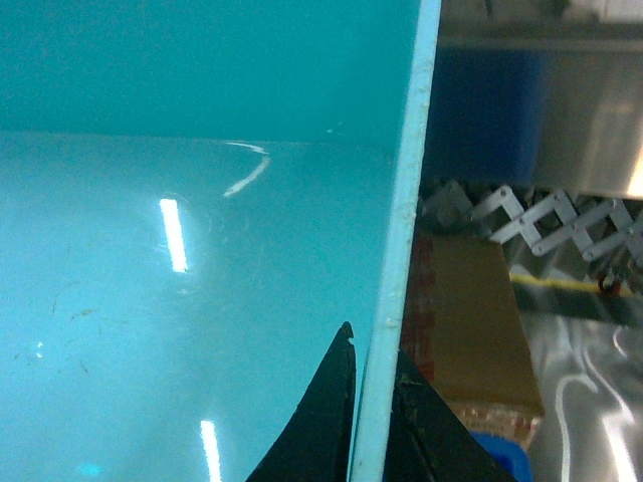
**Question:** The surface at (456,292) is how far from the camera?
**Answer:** 78.3 centimeters.

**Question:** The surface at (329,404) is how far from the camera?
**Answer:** 7.3 centimeters.

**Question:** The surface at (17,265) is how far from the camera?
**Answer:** 18.3 centimeters.

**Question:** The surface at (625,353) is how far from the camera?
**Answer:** 89.8 centimeters.

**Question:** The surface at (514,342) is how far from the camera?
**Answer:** 68.8 centimeters.

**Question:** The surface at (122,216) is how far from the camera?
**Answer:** 18.5 centimeters.

